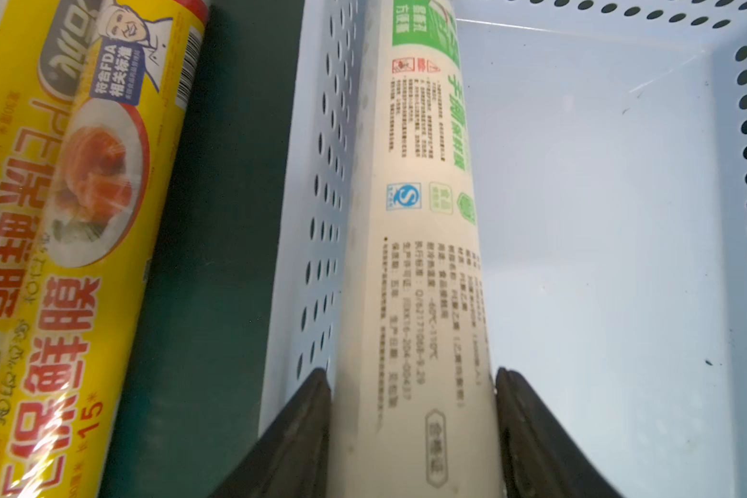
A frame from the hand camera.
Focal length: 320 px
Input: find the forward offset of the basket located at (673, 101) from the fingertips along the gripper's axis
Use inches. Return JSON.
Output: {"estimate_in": 5.6}
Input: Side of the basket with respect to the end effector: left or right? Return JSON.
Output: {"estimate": "right"}
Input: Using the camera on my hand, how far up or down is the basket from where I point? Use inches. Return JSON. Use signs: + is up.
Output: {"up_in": 2.1}
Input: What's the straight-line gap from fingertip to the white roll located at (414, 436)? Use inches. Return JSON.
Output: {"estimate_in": 0.8}
